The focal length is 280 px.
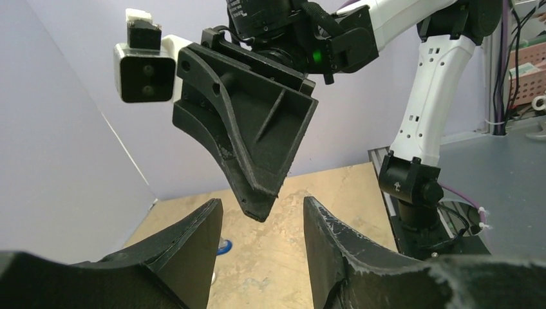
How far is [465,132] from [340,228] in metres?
0.76

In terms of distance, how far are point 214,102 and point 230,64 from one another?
0.096 ft

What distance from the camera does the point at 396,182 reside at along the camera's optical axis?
0.45 metres

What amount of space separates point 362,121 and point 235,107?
0.62m

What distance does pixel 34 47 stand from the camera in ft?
2.20

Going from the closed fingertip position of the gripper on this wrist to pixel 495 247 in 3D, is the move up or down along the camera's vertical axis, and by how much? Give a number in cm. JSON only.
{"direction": "down", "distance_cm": 11.6}

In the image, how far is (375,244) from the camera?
85mm

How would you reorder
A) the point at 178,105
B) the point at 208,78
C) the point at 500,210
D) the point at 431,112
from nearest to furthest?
the point at 208,78 < the point at 178,105 < the point at 431,112 < the point at 500,210

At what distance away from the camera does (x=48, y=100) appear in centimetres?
67.9

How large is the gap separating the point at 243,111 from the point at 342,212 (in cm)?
49.2

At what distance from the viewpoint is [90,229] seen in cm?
71.8

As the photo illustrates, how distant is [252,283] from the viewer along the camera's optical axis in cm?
52.3

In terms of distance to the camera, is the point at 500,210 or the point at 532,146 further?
the point at 532,146

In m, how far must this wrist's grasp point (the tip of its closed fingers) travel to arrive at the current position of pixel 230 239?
0.54

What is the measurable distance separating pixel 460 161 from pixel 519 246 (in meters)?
0.25

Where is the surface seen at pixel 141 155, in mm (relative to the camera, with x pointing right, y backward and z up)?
(-439, -890, 5)

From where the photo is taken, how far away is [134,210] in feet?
2.86

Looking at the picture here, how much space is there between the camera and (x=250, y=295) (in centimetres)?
50.3

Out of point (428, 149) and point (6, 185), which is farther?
point (6, 185)

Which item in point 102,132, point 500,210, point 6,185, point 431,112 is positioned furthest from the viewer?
point 102,132

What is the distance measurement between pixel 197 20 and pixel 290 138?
607 mm

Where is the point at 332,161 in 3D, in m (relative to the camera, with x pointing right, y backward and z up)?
(0.161, -0.806, -0.012)

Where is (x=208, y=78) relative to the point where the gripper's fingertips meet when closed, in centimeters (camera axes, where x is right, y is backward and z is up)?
(-3.7, -3.1, 7.6)

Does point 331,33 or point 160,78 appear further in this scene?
point 331,33

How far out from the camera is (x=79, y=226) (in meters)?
0.69

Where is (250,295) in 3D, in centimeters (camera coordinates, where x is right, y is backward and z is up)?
(-4.8, -50.1, -25.2)

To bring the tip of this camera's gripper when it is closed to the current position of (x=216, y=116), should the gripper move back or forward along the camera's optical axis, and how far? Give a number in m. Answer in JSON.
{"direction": "forward", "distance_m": 0.059}
